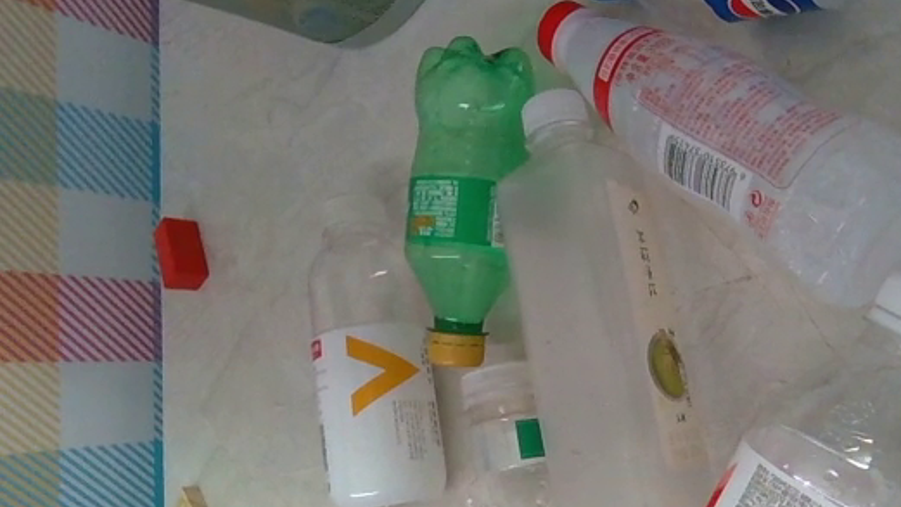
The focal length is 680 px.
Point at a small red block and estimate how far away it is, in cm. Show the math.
Pixel: (180, 251)
Endpoints: (176, 219), (187, 289)
Apparent size = √((187 - 176)² + (289 - 219)²) = 71 px
Actual size ≈ 6.5 cm
Distance from the camera = focal length · actual size / apparent size = 680 · 6.5 / 71 = 62.3 cm
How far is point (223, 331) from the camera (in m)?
0.598
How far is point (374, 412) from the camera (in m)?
0.363
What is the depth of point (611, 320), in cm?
27.4
